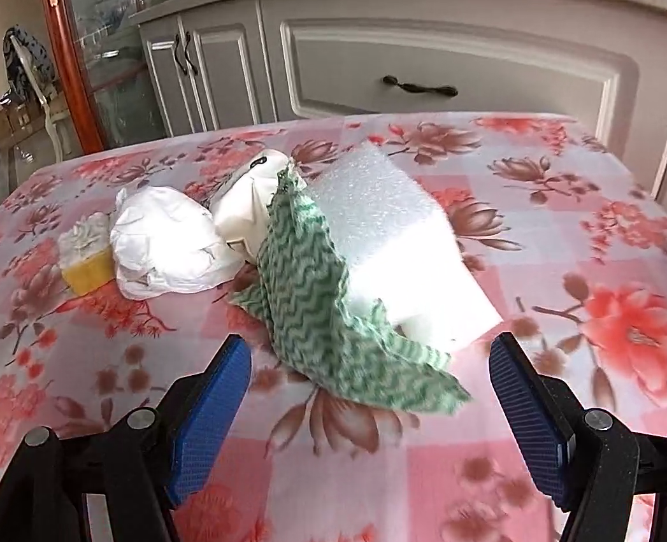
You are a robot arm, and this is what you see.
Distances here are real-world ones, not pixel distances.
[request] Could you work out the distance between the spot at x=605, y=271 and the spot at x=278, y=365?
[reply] 205 mm
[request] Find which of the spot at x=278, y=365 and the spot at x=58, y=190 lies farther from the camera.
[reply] The spot at x=58, y=190
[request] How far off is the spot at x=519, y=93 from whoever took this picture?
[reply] 425 mm
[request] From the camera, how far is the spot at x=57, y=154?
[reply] 2119 mm
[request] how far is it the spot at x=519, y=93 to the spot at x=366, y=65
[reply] 259 mm
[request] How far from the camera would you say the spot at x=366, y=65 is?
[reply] 569 mm
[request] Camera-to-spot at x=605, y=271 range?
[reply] 206 mm
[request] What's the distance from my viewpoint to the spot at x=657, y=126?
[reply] 312 mm
